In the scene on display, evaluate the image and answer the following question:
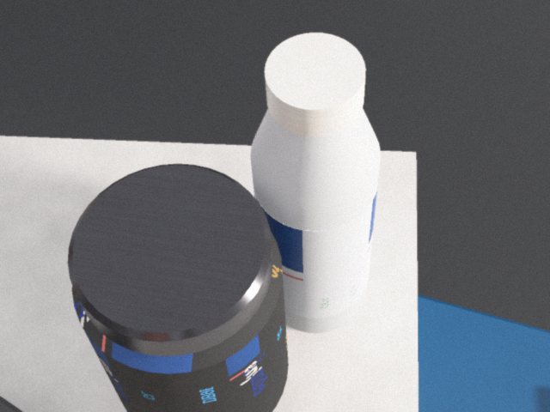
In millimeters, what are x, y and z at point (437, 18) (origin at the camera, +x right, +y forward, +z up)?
(121, 674, 140)

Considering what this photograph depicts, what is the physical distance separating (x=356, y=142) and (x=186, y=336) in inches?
3.15

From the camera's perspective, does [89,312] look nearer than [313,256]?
Yes

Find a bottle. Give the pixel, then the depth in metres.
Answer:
(318, 178), 0.286 metres

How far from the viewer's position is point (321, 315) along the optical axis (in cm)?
36.3

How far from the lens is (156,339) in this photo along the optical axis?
0.27m

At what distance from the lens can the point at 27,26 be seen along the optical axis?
2.805 feet

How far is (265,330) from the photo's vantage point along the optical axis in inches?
11.48

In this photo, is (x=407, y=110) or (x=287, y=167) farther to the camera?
(x=407, y=110)

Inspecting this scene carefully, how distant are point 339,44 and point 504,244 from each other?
2.171 feet

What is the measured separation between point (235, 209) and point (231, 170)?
0.14 metres

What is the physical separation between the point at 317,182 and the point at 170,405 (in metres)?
0.09

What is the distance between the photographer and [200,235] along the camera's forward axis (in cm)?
28.3

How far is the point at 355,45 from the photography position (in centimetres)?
72.9

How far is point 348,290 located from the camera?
35.2cm

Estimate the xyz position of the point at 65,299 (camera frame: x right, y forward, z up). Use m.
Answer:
(-0.090, 0.390, -0.041)

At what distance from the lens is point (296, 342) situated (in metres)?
0.38

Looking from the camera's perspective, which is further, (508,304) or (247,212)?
(508,304)
